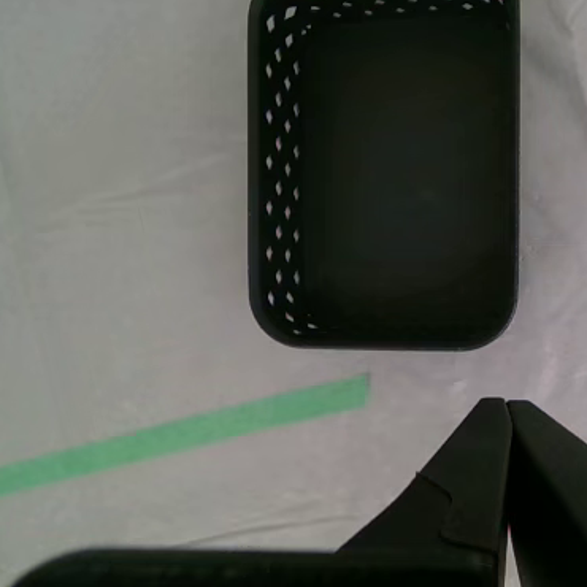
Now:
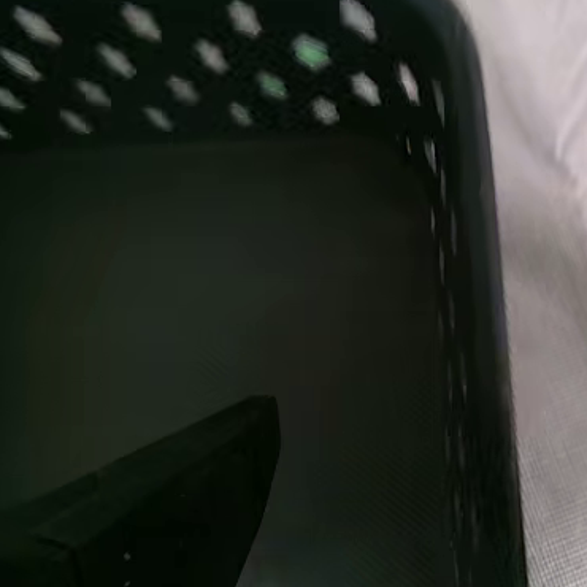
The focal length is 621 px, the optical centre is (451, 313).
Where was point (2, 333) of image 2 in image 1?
[340, 101]
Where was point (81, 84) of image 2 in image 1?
[377, 0]
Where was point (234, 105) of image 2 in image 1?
[431, 5]
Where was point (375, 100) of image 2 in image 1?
[487, 1]
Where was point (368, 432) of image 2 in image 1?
[479, 143]
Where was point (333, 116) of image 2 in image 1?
[470, 7]
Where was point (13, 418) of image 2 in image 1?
[346, 133]
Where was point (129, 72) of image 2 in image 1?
out of view
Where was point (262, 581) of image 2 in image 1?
[437, 197]
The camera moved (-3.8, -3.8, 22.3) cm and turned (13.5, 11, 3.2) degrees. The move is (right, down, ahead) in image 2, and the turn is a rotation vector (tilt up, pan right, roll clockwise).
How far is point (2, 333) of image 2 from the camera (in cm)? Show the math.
Same point in image 1: (340, 101)
Lens distortion: too large to triangulate
Estimated depth ≈ 13.9 cm
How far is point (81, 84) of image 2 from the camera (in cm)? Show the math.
Same point in image 1: (377, 0)
Lens distortion: small
With the camera's turn undone = (377, 0) rotated by (-13.5, -11, -3.2) degrees = (250, 165)
Shift in x = 250 − 81 = 169 px
Pixels from centre = 250 − 451 = -201 px
Depth = (focal length × move right − pixels from centre × move ahead) / shift = (621 × (-3.8) − (-201) × 22.3) / 169 = (-2359.8 − (-4482.3)) / 169 = 2122.5 / 169 = 12.6 cm
